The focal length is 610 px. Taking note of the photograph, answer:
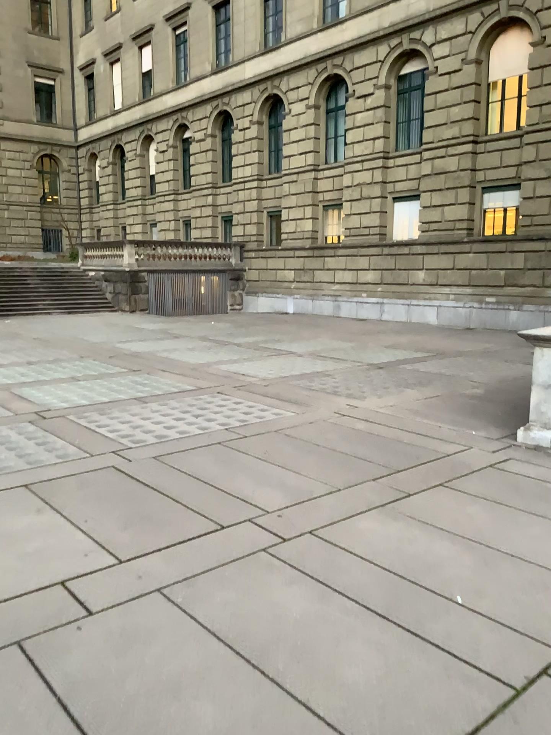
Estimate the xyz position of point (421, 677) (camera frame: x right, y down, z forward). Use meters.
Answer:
(0.63, 1.36, 2.60)

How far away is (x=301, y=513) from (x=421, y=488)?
1092 mm

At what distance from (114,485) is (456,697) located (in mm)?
3093

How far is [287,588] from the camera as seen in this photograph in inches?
131

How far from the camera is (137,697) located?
2.45m

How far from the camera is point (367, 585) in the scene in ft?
11.0

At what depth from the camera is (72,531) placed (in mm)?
3990

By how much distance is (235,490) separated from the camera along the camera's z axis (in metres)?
4.75

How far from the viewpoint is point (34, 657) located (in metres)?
2.68

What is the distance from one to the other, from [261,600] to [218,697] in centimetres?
77

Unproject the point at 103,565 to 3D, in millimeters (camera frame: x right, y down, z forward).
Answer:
(-995, 1199, 3545)

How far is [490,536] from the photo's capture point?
3.95 metres

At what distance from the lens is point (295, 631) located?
2922 mm

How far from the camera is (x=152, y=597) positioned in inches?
126

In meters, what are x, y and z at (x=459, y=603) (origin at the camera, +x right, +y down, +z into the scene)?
(0.96, 1.27, 3.18)
